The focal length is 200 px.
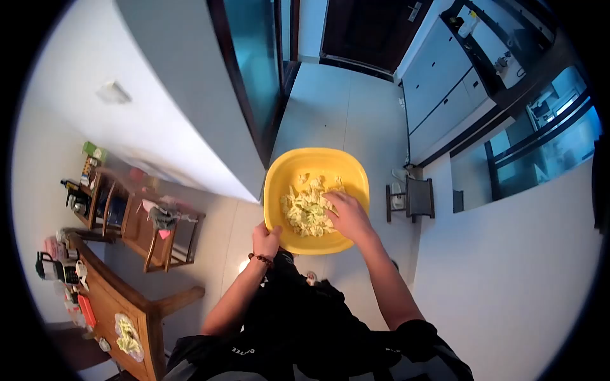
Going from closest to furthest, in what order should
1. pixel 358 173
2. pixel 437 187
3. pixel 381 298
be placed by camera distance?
pixel 381 298
pixel 358 173
pixel 437 187

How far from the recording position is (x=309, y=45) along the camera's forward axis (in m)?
1.75

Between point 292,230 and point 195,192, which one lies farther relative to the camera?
point 195,192

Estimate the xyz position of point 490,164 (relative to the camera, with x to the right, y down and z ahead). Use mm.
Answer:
(2296, -277, 1675)

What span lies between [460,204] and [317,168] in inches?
54.43

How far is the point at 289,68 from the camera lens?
74.04 inches

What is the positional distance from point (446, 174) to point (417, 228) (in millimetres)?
521

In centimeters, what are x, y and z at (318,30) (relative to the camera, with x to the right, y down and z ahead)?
(9.2, -161.4, 155.1)

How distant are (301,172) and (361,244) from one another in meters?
0.28

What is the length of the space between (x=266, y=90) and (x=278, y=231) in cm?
127.5

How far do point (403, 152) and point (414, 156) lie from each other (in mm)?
148

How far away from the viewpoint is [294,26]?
4.956 feet

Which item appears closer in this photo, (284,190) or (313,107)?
(284,190)

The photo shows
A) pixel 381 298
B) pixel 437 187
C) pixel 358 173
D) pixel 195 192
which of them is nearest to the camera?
pixel 381 298

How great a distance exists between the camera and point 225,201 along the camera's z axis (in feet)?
5.26

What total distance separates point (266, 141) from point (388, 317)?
1.54 m

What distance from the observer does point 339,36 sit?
1.78 meters

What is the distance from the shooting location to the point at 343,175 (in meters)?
0.59

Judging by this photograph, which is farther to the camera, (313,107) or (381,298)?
(313,107)

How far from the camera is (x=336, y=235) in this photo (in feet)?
1.81

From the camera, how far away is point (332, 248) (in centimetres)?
49.1

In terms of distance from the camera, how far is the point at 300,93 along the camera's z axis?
1862 mm

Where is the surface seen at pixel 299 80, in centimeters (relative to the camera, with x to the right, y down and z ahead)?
(-10.8, -115.9, 190.8)
